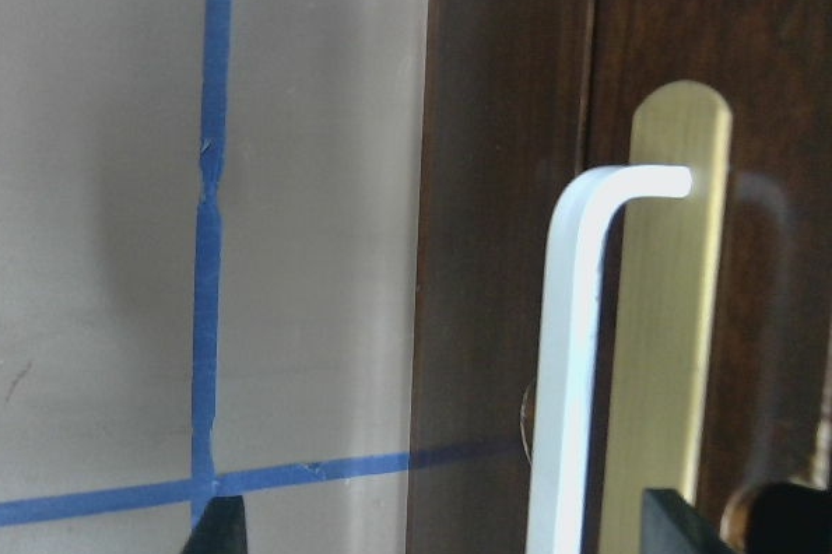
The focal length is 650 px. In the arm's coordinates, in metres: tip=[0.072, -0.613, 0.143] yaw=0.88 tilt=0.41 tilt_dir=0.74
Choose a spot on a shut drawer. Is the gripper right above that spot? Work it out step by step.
Shut drawer: pixel (778, 214)
Spot straight below the gripper: (289, 354)
Error right in the image ~ 0.069 m
Error up in the image ~ 0.072 m
Image right, in the arm's axes = (cos(yaw), sin(yaw)) = (cos(0.88), sin(0.88)) = (0.637, 0.771)
Image up, in the arm's axes = (-sin(yaw), cos(yaw)) = (-0.771, 0.637)
Move = error right * image right + error up * image up = 0.069 * (0.637, 0.771) + 0.072 * (-0.771, 0.637) = (-0.012, 0.099) m
New position = tip + move = (0.072, -0.613) + (-0.012, 0.099) = (0.060, -0.514) m
Distance to move = sqrt((-0.012)**2 + 0.099**2) = 0.100 m
Lined up (within 0.02 m)? 0.100 >= 0.02, so no
